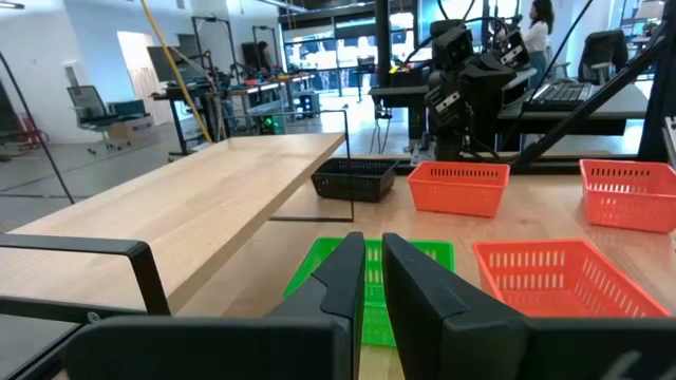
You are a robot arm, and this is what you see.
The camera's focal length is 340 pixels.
Give me the depth of the spot at x=542, y=208. Answer: Maybe 547 millimeters.
Give me the depth of the spot at x=306, y=59. Answer: Maybe 3825 millimeters.
Give me the depth of the spot at x=589, y=355. Answer: Maybe 36 millimeters.
Give me the depth of the spot at x=57, y=231. Answer: Maybe 263 millimeters.
Give me the depth of the spot at x=94, y=32. Answer: Maybe 3903 millimeters.
